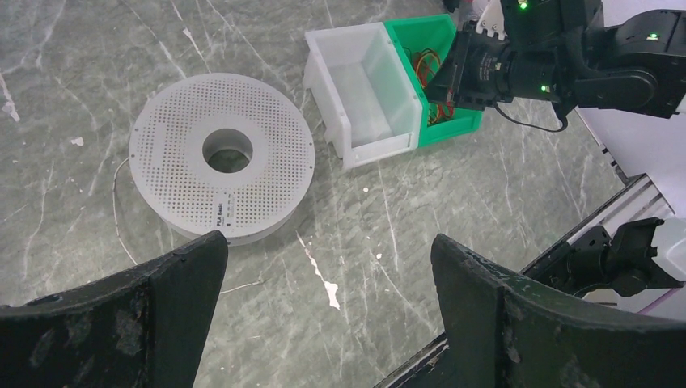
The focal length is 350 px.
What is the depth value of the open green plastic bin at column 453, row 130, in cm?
53.5 cm
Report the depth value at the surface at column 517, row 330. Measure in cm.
7.5 cm
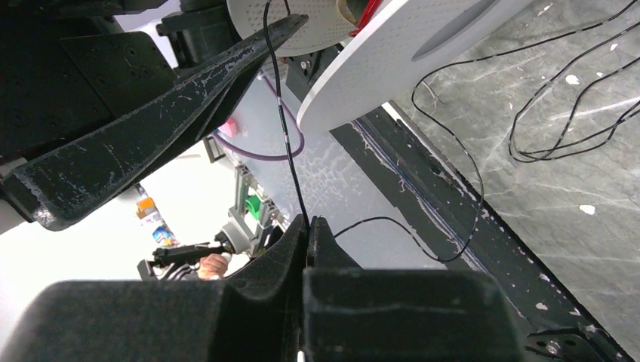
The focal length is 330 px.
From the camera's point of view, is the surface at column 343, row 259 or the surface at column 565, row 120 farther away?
The surface at column 565, row 120
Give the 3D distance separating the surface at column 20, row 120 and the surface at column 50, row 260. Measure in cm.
283.5 cm
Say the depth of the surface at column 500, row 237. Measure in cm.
34.2 cm
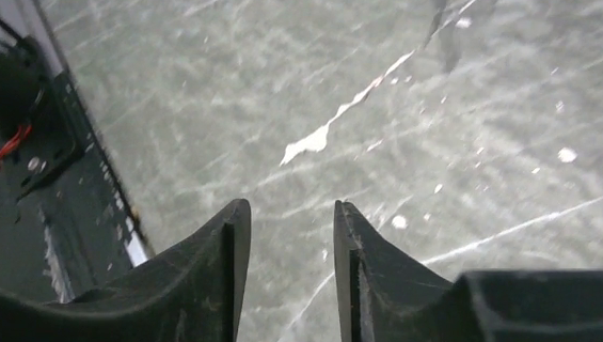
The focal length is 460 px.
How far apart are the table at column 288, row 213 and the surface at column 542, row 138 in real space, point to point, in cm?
15.2 cm
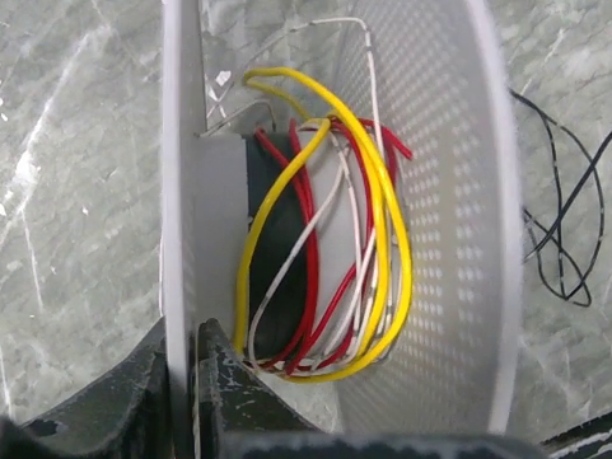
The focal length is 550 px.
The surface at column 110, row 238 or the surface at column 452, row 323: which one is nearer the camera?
The surface at column 452, row 323
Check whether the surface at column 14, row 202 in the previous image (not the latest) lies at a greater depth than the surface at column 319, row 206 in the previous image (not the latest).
Yes
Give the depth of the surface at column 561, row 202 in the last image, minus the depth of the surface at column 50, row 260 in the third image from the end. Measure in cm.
-190.9 cm
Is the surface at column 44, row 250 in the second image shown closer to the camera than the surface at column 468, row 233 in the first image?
No
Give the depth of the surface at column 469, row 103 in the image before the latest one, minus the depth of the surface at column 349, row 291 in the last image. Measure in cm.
11.3 cm
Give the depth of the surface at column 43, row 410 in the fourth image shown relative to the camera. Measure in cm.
29.0 cm
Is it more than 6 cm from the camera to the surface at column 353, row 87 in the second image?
Yes
